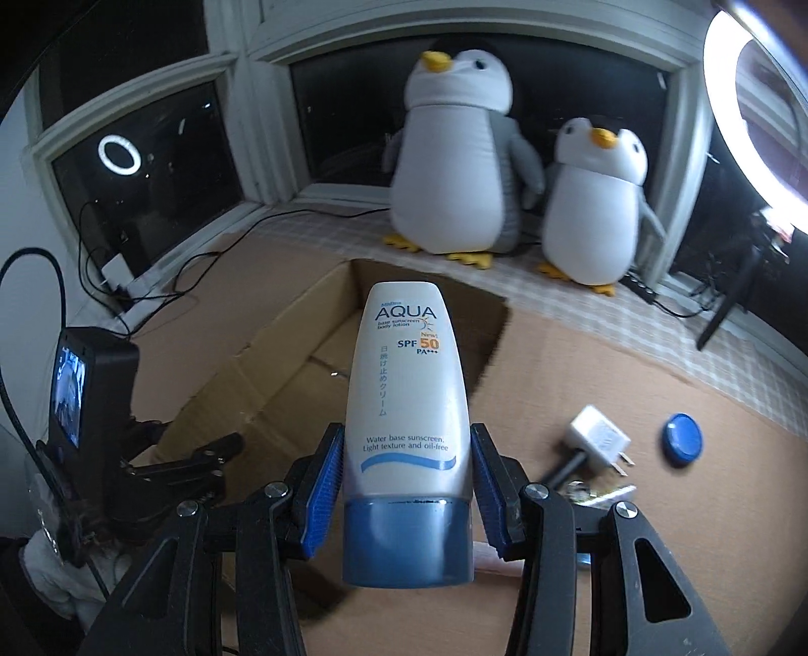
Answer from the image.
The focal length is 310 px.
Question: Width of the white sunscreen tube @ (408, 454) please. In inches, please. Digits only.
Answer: 1.7

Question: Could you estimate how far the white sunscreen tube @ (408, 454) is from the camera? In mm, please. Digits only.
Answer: 93

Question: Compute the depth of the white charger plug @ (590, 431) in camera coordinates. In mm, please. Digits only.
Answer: 196

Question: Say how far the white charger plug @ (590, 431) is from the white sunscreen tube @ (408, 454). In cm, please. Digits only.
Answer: 17.3

